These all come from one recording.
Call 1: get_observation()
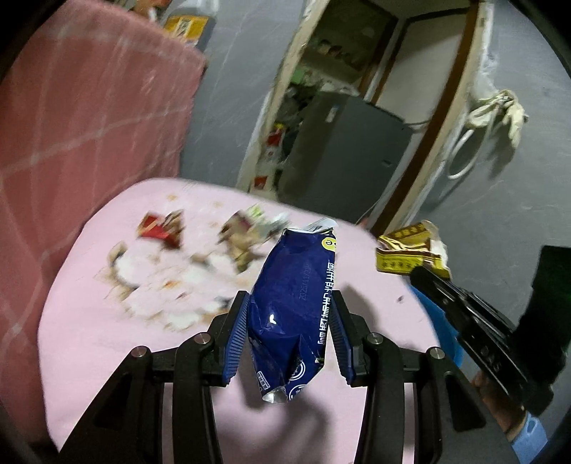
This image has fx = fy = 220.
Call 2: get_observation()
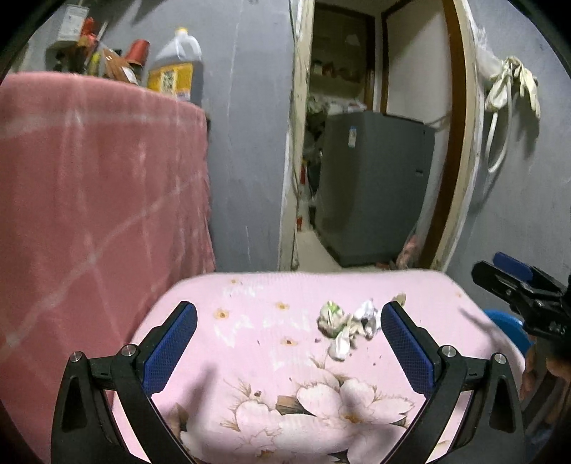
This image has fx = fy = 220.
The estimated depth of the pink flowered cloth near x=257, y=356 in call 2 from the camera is 17.5 centimeters.
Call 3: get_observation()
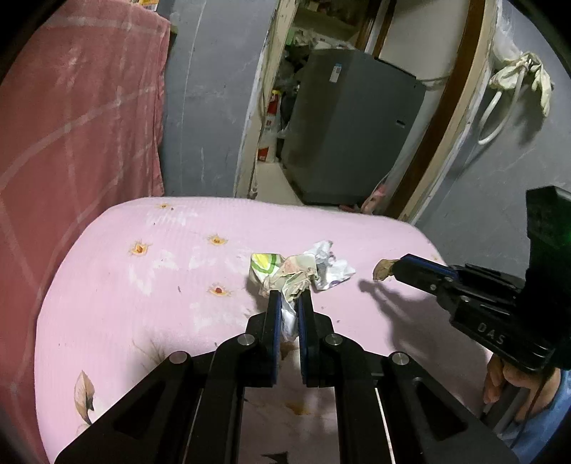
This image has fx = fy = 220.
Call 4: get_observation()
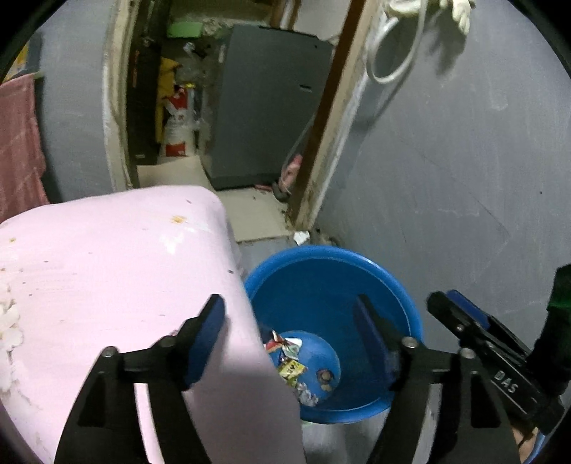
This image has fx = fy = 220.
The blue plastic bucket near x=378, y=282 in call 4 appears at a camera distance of 34.1 centimeters.
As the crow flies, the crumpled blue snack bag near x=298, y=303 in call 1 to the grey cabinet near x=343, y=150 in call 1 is 109.0 centimeters.
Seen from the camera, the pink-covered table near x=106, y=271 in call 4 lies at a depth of 14.2 centimeters.
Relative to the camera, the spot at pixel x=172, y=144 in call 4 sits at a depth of 122.3 centimeters.
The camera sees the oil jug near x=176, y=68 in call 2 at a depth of 33.1 centimeters.
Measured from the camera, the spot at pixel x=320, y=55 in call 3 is 83.9 centimeters away.
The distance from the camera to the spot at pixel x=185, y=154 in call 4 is 131.6 centimeters.
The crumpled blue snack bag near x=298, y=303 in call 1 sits 11.3 centimeters from the camera.
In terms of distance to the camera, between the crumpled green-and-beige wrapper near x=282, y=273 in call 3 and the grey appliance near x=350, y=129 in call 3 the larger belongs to the grey appliance.
